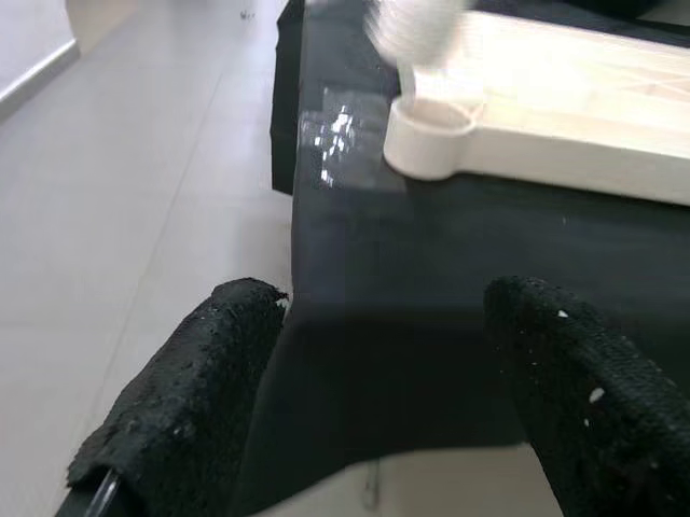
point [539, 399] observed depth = 7.7 cm
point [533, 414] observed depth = 7.9 cm
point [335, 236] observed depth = 25.2 cm
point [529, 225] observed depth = 28.2 cm
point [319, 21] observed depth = 54.3 cm
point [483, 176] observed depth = 31.4 cm
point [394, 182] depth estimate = 29.5 cm
